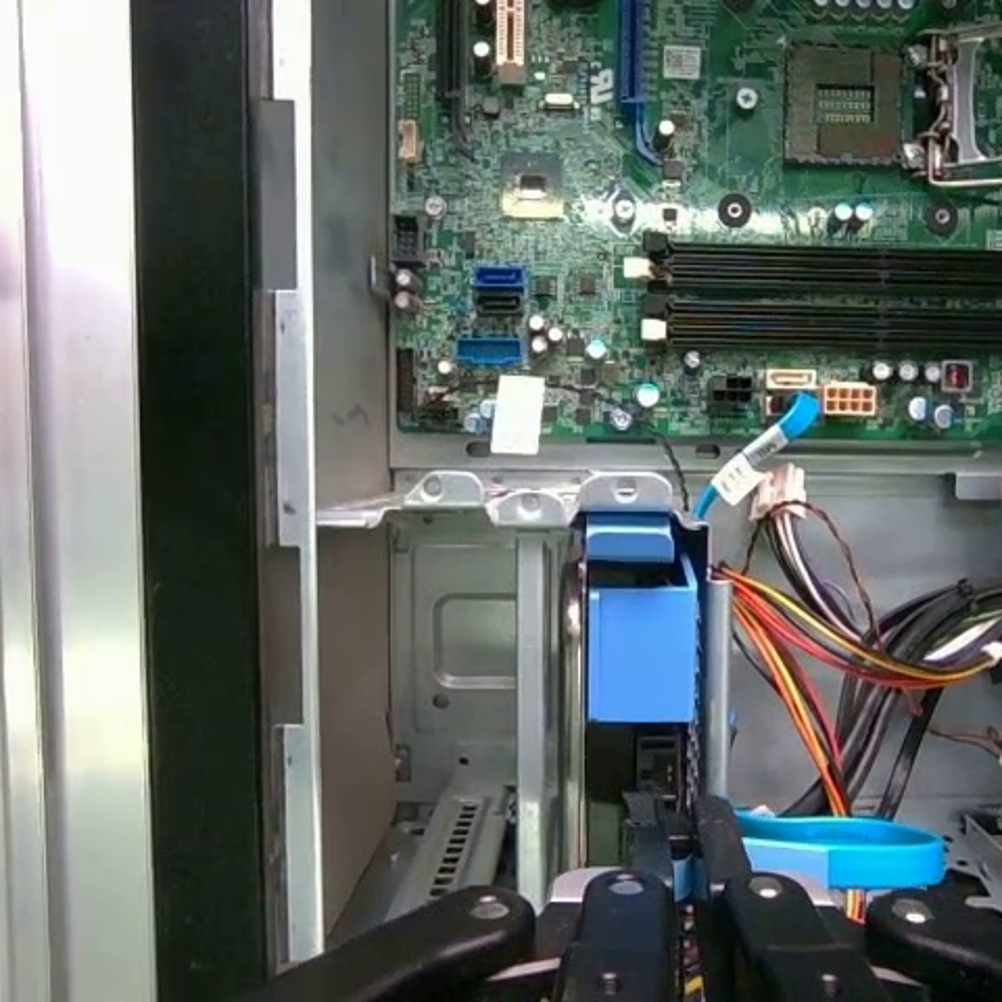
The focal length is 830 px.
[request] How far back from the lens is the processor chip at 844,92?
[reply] It's about 29.0 cm away.
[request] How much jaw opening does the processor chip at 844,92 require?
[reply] Something like 4.1 cm.
